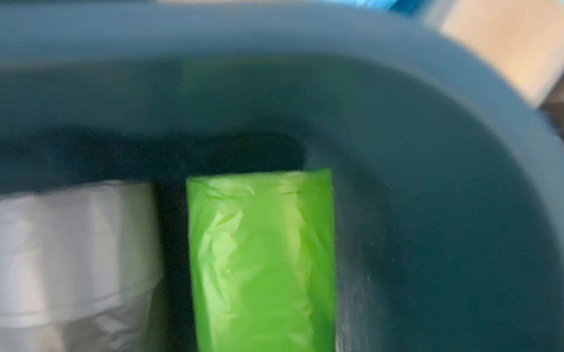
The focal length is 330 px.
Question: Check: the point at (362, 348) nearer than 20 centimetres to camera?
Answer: yes

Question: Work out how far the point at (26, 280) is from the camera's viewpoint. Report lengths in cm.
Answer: 6.7 centimetres

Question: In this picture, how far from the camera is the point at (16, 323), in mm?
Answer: 68 millimetres

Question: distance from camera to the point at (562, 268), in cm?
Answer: 5.3 centimetres

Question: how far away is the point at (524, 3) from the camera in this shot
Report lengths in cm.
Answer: 8.9 centimetres

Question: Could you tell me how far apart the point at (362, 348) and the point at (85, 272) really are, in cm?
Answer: 9.7 centimetres

